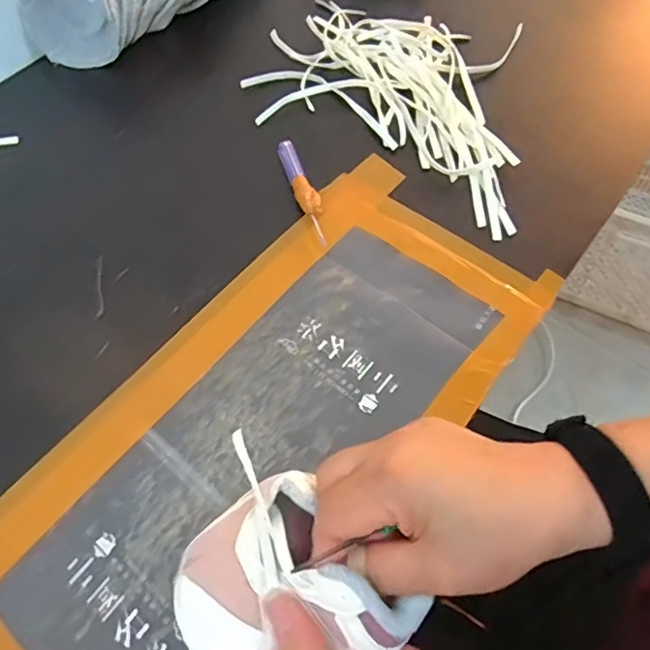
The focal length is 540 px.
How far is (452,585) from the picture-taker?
25.7 cm

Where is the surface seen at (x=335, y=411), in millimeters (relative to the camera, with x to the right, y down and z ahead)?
(7, 59, 377)

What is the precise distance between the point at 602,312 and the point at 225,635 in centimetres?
120.4

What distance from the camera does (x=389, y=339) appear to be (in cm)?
39.8

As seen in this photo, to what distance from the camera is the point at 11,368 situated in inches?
21.36

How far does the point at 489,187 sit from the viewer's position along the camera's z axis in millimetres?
459

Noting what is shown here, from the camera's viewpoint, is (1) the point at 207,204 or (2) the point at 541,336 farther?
(2) the point at 541,336

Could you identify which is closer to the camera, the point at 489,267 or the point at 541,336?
the point at 489,267

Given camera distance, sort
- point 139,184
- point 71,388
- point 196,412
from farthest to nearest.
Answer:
1. point 139,184
2. point 71,388
3. point 196,412

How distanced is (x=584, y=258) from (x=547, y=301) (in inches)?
37.04

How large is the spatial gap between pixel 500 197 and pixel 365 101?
0.546ft

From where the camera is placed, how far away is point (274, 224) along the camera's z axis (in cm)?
62.7

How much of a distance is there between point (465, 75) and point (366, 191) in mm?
172

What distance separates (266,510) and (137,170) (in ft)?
1.504

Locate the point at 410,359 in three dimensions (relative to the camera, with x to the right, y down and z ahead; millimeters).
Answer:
(61, 24, 390)

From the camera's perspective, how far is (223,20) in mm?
648

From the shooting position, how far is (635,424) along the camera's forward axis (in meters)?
0.277

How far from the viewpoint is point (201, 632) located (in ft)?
0.923

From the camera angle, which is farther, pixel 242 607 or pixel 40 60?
pixel 40 60

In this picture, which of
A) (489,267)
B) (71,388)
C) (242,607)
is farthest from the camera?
(71,388)

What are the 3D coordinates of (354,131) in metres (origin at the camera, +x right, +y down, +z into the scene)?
(0.028, -0.187, 0.513)

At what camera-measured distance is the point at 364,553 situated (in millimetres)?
278

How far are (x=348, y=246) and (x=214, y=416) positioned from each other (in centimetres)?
17.0
